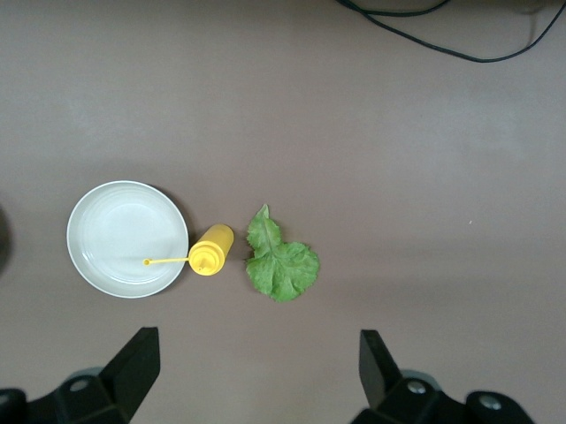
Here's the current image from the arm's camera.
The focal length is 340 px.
So how far is the spot at pixel (x=340, y=298) from the lettuce leaf at pixel (x=281, y=264)? Give it in centimeters. Format: JSON
Answer:
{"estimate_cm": 12.8}
Depth estimate for the lettuce leaf at pixel (x=281, y=264), please. Give it in centimeters. Format: JSON
Answer:
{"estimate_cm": 58.9}
Tell me the distance from the camera to the spot at pixel (x=539, y=32). Give it in centimeters. Format: JSON
Answer:
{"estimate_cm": 56.2}
How long would a straight line from the spot at pixel (x=35, y=312) to the spot at pixel (x=168, y=312) be? Give it in centimeters. Format: JSON
Answer:
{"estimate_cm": 23.3}
distance camera the spot at pixel (x=145, y=403)
Give it in centimeters. Format: JSON
Answer:
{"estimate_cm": 63.1}
